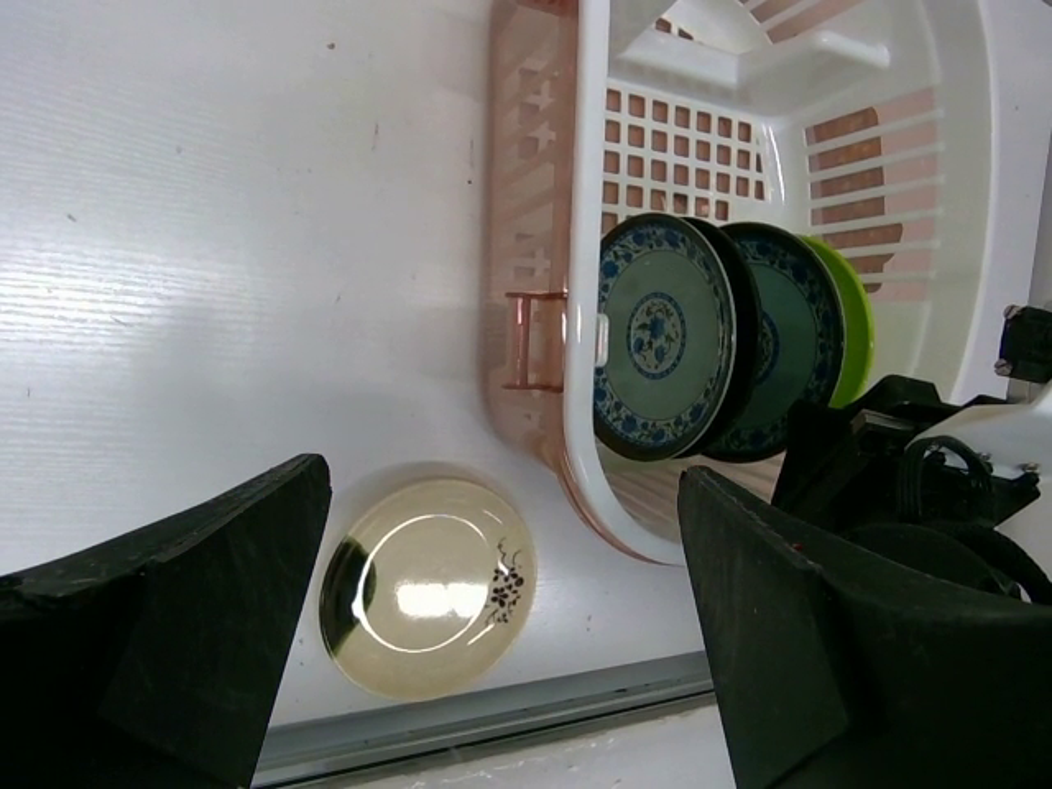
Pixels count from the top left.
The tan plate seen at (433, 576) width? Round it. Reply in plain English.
My estimate is 0.15 metres.
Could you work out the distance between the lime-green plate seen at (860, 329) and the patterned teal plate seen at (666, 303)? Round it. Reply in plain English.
The distance is about 0.12 metres.
